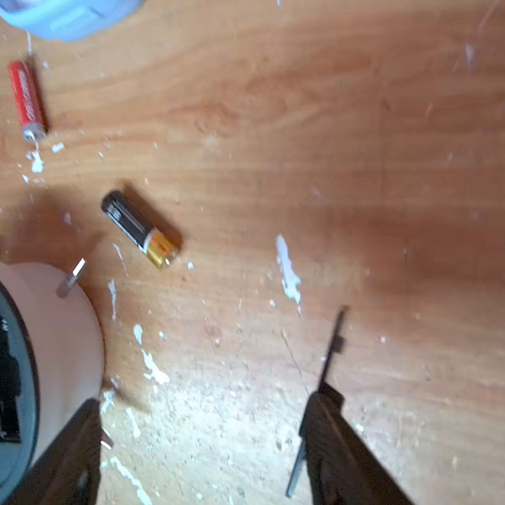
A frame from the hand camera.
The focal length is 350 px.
The TCP reaches the black-and-gold battery at pixel 145,235 after a tool-frame translation of 32 millimeters left, 0 millimeters up and 92 millimeters forward.
Reaching the red battery at pixel 23,83 means the fingers travel 118 millimeters left, 59 millimeters up and 171 millimeters forward.
